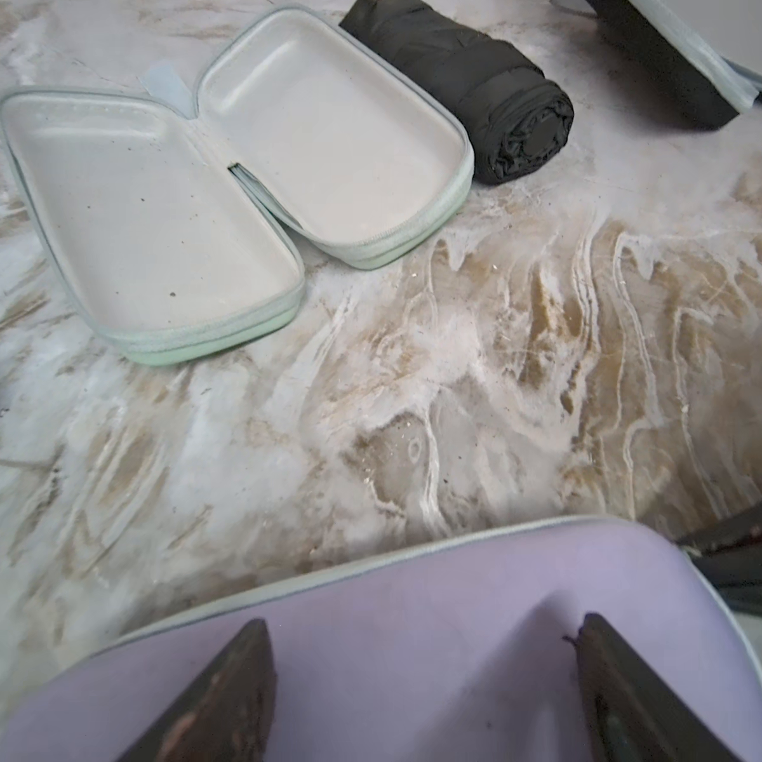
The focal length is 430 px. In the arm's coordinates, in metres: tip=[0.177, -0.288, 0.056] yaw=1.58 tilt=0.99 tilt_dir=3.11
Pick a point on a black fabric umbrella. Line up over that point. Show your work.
Black fabric umbrella: pixel (512, 109)
Spot straight below the gripper: (427, 638)
Gap right in the image ~ 0.043 m
Gap up in the image ~ 0.212 m
Image right, in the arm's axes = (cos(yaw), sin(yaw)) = (cos(1.58), sin(1.58)) = (-0.009, 1.000)
Image up, in the arm's axes = (-sin(yaw), cos(yaw)) = (-1.000, -0.009)
Move = gap right * image right + gap up * image up = 0.043 * (-0.009, 1.000) + 0.212 * (-1.000, -0.009) = (-0.212, 0.041) m
Target = tip + move = (0.177, -0.288) + (-0.212, 0.041) = (-0.035, -0.247) m
Distance to move = sqrt((-0.212)**2 + 0.041**2) = 0.216 m
Lined up before the move (within 0.02 m)? 0.216 >= 0.02, so no
